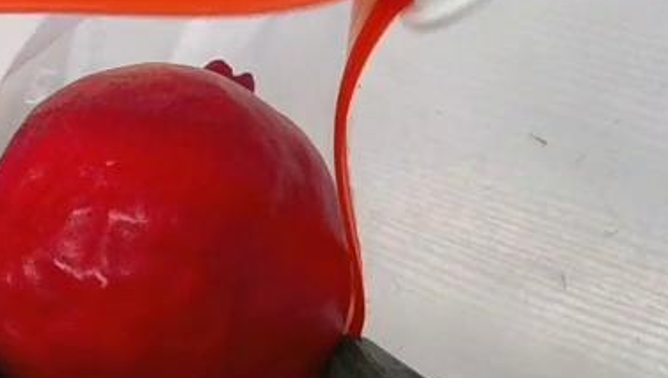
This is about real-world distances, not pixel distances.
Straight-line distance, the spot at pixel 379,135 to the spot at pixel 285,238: 27 centimeters.
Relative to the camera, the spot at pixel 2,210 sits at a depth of 12 centimeters.
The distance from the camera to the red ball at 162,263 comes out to 11 centimeters.
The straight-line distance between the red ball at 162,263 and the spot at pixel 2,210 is 3 centimeters.
